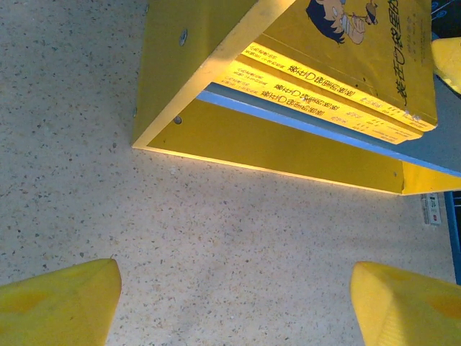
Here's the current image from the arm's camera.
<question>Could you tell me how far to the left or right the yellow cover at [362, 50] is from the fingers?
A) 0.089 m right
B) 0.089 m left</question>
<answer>A</answer>
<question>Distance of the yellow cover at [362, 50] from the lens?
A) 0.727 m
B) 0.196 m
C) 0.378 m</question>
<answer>B</answer>
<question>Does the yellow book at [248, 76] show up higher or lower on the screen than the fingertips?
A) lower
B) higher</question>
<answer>B</answer>
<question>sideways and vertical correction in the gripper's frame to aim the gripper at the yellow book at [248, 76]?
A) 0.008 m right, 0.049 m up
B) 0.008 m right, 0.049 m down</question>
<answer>A</answer>
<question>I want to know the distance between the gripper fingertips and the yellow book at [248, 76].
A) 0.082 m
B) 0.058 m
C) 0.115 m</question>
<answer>C</answer>
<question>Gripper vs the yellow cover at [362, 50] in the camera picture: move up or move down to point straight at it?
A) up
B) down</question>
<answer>A</answer>
